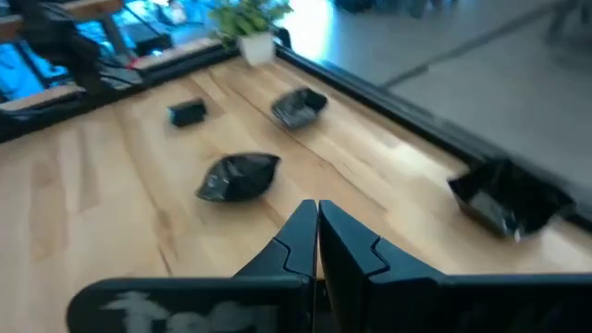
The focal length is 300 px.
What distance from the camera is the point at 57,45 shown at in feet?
1.64

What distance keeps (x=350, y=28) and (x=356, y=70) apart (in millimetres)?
930

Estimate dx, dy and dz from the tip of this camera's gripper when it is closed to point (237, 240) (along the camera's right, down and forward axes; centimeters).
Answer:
(-7.4, 6.6, 22.2)

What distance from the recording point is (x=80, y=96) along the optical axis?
586mm

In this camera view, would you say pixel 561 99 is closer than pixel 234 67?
No

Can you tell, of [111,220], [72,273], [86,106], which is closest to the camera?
[72,273]

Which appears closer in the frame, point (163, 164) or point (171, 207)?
point (171, 207)

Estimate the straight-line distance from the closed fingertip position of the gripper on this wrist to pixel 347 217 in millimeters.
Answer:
22

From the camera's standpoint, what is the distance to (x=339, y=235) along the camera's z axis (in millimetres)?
77

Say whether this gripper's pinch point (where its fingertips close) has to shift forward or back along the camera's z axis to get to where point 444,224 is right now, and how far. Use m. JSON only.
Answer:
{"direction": "forward", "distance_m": 0.207}

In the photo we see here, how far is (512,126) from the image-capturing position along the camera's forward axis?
170.8 centimetres

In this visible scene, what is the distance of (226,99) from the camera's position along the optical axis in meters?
0.56

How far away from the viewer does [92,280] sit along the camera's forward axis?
0.31 m

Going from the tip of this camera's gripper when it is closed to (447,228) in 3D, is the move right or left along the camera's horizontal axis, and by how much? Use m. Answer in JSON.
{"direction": "right", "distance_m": 0.149}

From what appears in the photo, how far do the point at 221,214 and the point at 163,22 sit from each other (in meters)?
3.71

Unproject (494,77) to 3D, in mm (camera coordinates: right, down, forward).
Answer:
(1404, -609, 2095)

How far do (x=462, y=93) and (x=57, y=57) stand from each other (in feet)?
7.04

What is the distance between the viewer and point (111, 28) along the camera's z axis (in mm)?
1333

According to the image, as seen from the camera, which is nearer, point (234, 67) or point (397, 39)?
point (234, 67)

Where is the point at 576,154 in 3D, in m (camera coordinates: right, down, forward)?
(1.419, -0.045, 1.497)

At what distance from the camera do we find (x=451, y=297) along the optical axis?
3.6 centimetres

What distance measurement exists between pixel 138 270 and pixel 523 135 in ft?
6.45

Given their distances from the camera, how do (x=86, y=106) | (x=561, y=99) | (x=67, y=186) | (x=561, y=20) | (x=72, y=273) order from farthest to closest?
(x=561, y=20)
(x=561, y=99)
(x=86, y=106)
(x=67, y=186)
(x=72, y=273)

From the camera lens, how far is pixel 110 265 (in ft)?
1.06

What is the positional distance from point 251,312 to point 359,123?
0.44 m

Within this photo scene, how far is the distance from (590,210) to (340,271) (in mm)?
345

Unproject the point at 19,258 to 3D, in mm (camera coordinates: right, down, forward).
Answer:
(-316, 109, 343)
